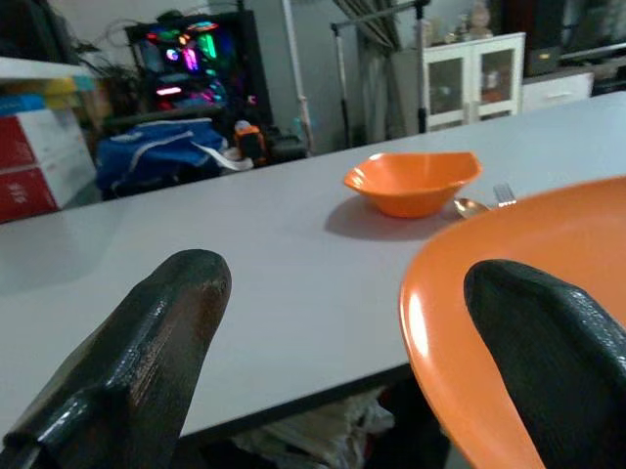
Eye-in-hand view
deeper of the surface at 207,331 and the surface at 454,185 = surface at 454,185
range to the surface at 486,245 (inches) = 8.9
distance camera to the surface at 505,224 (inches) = 9.2
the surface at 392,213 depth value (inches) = 19.9
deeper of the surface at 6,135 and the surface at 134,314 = surface at 6,135
